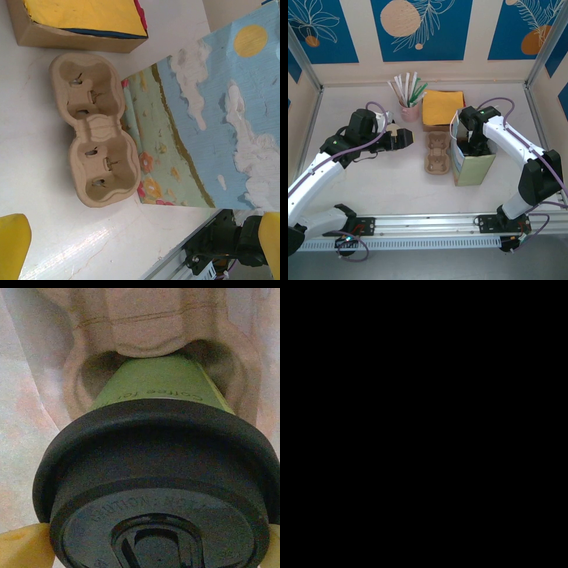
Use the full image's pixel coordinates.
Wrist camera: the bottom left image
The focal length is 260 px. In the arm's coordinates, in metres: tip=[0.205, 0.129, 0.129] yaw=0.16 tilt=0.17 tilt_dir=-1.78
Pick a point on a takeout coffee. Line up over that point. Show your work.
Takeout coffee: pixel (157, 477)
Going straight down, the gripper lands at: (156, 537)
Gap right in the image: about 0.001 m
Gap up in the image: about 0.035 m
Image right, in the arm's axes = (cos(yaw), sin(yaw)) = (cos(0.16), sin(0.16)) = (0.987, 0.159)
Image up, in the arm's axes = (-sin(yaw), cos(yaw)) = (-0.159, 0.987)
Move = gap right * image right + gap up * image up = 0.001 * (0.987, 0.159) + 0.035 * (-0.159, 0.987) = (-0.005, 0.035) m
Goal = tip + move = (0.205, 0.129) + (-0.005, 0.035) = (0.200, 0.164) m
Distance to move = sqrt((-0.005)^2 + 0.035^2) = 0.035 m
Lined up before moving (within 0.02 m)? 0.035 >= 0.02, so no
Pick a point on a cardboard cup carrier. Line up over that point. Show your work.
Cardboard cup carrier: pixel (154, 321)
Going straight down, the gripper lands at: (156, 537)
Gap right in the image: about -0.006 m
Gap up in the image: about 0.058 m
Image right, in the arm's axes = (cos(yaw), sin(yaw)) = (cos(0.16), sin(0.16)) = (0.987, 0.159)
Image up, in the arm's axes = (-sin(yaw), cos(yaw)) = (-0.159, 0.987)
Move = gap right * image right + gap up * image up = -0.006 * (0.987, 0.159) + 0.058 * (-0.159, 0.987) = (-0.015, 0.056) m
Goal = tip + move = (0.205, 0.129) + (-0.015, 0.056) = (0.190, 0.185) m
Distance to move = sqrt((-0.015)^2 + 0.056^2) = 0.058 m
Lined up before moving (within 0.02 m)? 0.058 >= 0.02, so no
